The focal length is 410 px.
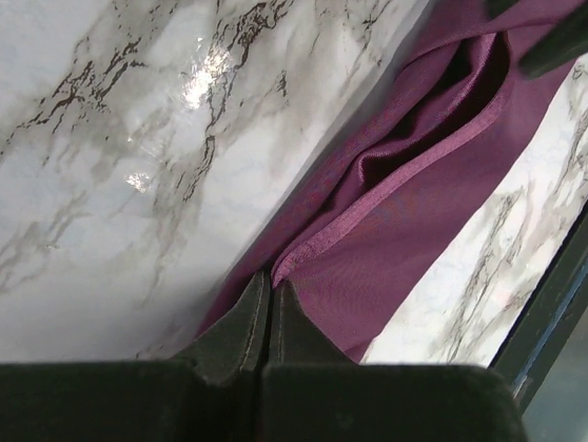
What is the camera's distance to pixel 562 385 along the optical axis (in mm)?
465

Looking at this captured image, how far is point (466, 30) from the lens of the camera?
0.153 meters

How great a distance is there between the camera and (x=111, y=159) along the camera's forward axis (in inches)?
4.35

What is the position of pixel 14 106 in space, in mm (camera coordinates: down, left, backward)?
(-26, 64, -95)

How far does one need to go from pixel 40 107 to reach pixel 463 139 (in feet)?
0.454

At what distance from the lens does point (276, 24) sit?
0.418 feet

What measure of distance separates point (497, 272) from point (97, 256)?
0.823 ft

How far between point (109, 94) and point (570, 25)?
105 mm

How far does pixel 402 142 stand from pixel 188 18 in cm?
8.2

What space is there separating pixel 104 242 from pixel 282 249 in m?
0.059

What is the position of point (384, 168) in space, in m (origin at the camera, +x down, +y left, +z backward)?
(-0.019, -0.033, -0.154)

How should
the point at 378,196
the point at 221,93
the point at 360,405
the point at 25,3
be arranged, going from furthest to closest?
the point at 378,196 → the point at 221,93 → the point at 25,3 → the point at 360,405

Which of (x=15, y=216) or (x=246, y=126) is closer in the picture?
(x=15, y=216)

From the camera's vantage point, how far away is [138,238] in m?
0.121

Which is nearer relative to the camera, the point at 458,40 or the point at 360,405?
the point at 360,405

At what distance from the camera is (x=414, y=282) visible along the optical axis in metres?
0.198

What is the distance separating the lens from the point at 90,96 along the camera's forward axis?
4.07 inches

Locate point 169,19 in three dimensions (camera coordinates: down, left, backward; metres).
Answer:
(-0.052, 0.033, -0.109)

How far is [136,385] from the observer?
3.2 cm

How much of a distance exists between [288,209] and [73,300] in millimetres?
74

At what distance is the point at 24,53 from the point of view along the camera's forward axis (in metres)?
0.093

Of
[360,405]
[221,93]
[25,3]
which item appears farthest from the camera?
[221,93]

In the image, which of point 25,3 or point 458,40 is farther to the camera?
point 458,40
